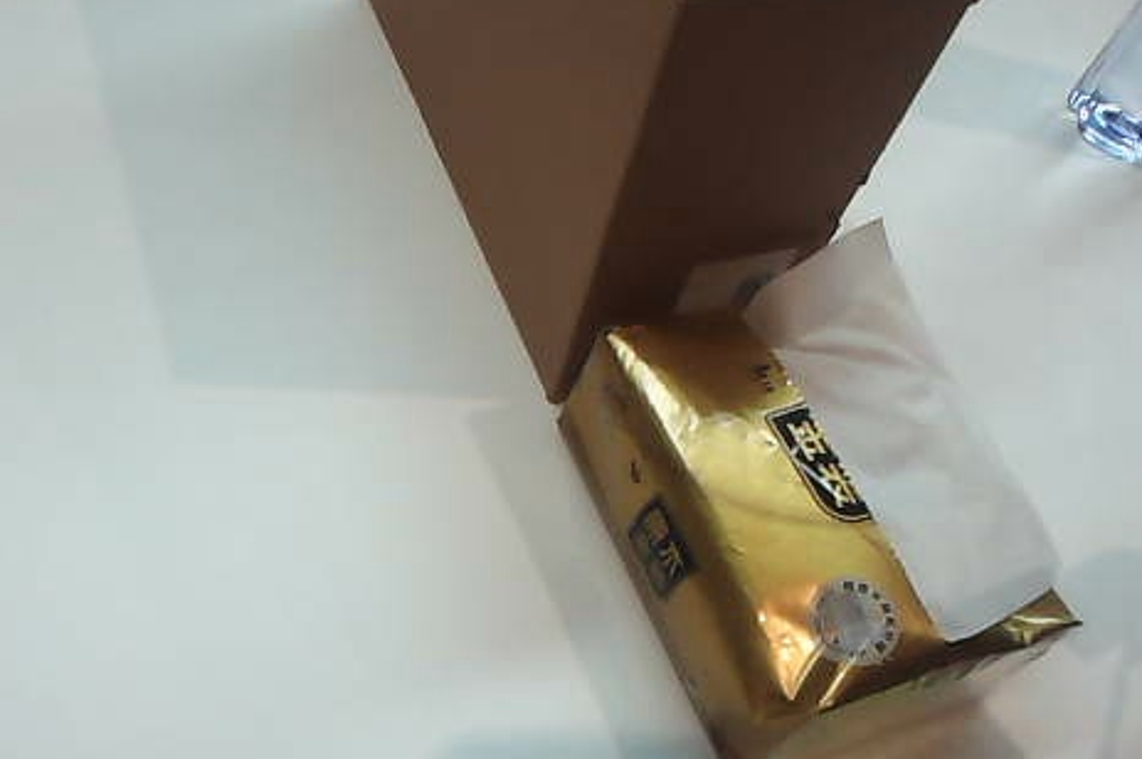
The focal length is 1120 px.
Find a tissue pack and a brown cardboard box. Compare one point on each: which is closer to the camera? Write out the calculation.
Tissue pack: at (790, 614), depth ≈ 30.6 cm
Brown cardboard box: at (669, 28), depth ≈ 27.0 cm
Comparison: 27.0 < 30.6
Answer: brown cardboard box
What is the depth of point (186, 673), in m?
0.324
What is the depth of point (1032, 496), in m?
0.419
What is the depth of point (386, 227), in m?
0.436
